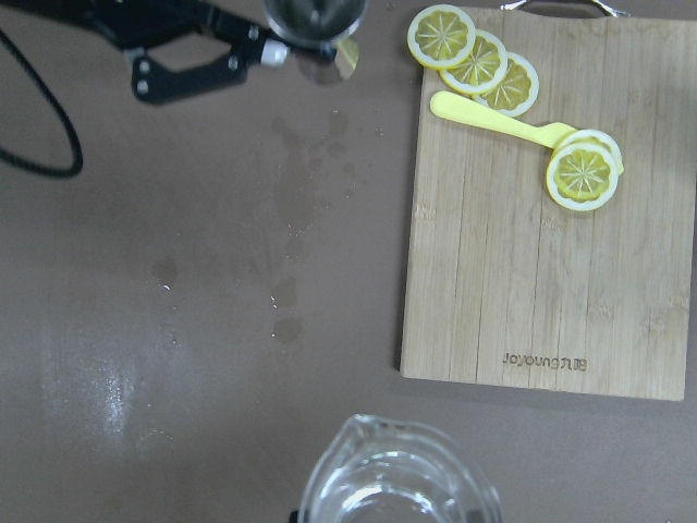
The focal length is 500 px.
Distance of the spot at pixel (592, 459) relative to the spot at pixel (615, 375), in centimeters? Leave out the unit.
7.9

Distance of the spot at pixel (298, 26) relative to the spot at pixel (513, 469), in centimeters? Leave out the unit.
39.2

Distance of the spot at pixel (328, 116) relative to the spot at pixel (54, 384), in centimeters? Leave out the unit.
35.0

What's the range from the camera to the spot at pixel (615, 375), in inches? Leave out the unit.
16.7

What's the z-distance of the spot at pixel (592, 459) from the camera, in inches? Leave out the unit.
17.3

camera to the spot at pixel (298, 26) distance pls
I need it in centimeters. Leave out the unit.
27.4

